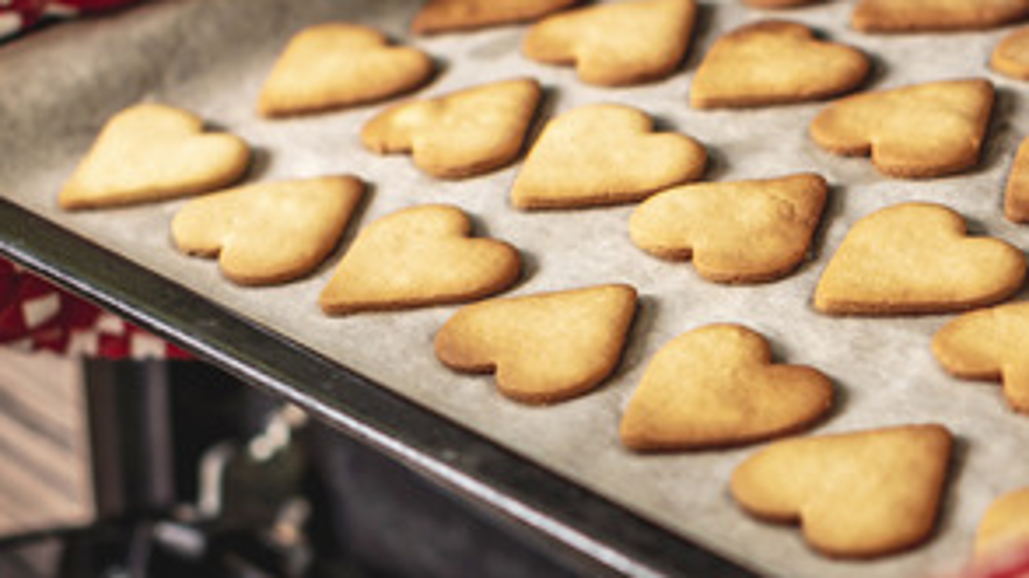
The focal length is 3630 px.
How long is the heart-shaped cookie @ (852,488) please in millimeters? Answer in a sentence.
My estimate is 55 millimetres.
